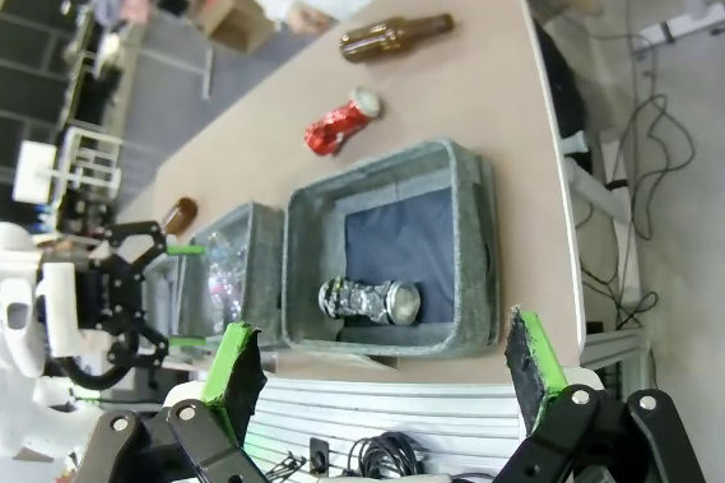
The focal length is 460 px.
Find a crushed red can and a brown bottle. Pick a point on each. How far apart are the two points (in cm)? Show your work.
Crushed red can: at (325, 135), depth ≈ 68.9 cm
Brown bottle: at (393, 35), depth ≈ 61.9 cm
Difference across the image ≈ 16.7 cm
Depth difference = 68.9 - 61.9 = 7.0 cm
Total distance = √(difference across the image² + depth difference²) = √(16.7² + 7.0²) = 18.1 cm
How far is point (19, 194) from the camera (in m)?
4.062
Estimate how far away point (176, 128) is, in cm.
372.9
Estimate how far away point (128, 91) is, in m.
5.391
